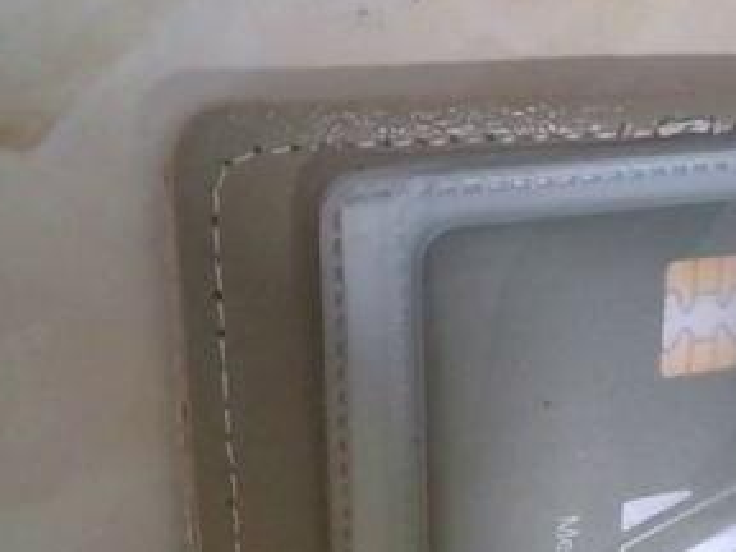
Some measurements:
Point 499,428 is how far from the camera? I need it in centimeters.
Approx. 8.6 centimeters.
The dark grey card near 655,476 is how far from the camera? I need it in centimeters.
Approx. 9.1 centimeters.
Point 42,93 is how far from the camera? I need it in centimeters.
Approx. 7.5 centimeters.
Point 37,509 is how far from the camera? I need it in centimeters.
Approx. 8.2 centimeters.
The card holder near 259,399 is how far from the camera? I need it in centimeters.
Approx. 8.2 centimeters.
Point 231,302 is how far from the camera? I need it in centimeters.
Approx. 8.0 centimeters.
